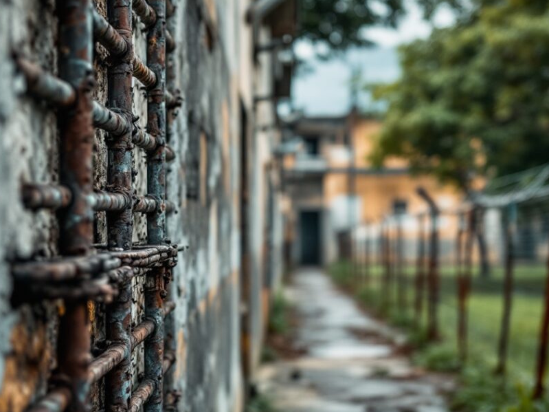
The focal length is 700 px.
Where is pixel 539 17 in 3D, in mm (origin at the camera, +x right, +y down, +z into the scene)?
(3997, -2848, 10971)

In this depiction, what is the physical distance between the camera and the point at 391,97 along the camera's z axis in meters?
18.7

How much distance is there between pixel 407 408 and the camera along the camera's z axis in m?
5.93

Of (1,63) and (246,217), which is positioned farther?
(246,217)

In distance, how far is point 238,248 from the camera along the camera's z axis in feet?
17.7

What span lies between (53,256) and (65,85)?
10.7 inches

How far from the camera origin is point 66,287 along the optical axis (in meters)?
0.96

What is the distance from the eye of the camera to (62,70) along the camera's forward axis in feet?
3.59

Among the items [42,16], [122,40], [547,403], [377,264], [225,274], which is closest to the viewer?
[42,16]

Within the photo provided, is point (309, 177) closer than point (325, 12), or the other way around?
point (325, 12)

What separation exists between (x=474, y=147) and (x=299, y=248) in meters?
16.6

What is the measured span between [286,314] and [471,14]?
8.19 m

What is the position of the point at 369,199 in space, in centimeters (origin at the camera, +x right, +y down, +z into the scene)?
(415, -30, 3118)

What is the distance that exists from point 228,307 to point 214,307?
0.91 meters

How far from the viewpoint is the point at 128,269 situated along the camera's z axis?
126 centimetres

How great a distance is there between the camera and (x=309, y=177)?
102 ft

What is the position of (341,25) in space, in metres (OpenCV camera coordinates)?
(1.26, -3.41, 13.46)

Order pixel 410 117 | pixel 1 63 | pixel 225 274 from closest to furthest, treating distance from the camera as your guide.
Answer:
1. pixel 1 63
2. pixel 225 274
3. pixel 410 117

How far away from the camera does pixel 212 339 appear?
3.37 meters

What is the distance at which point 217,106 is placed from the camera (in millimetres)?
3643

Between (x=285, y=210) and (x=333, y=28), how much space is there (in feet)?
49.4

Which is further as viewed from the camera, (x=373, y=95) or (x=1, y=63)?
(x=373, y=95)

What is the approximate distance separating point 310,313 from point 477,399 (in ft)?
25.6
